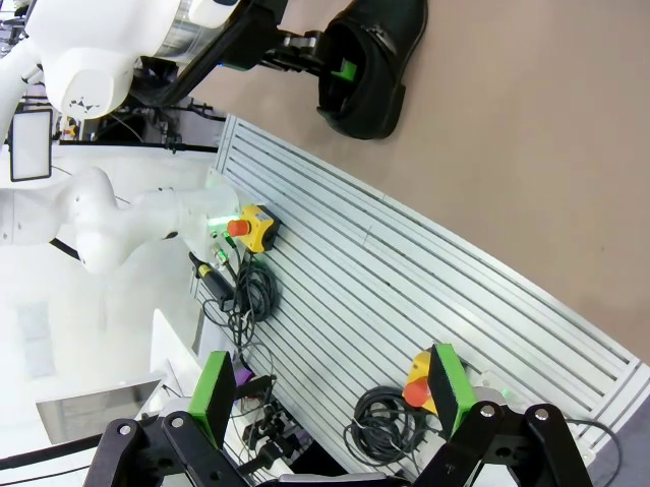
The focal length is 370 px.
Point (353, 403) — depth? Answer in m. Roughly is fine.

0.70

From the camera's point of view, how much farther is point (340, 234) than point (563, 185)? Answer in m. Roughly is fine.

0.38

Check: point (124, 339) nearer than 4.6 m to camera? Return a boolean.

True

Which is at a greater distance from the camera, point (269, 125) or point (292, 312)?

point (292, 312)

distance from camera to point (122, 342)? Answer in m. Roughly is fine.

2.00

Calculate the distance from point (340, 234) to point (124, 339). Answer in m. Roughly is fine.

1.91

Calculate the distance from point (563, 185) to point (122, 342). Answer in m. Roughly is fine.

2.34

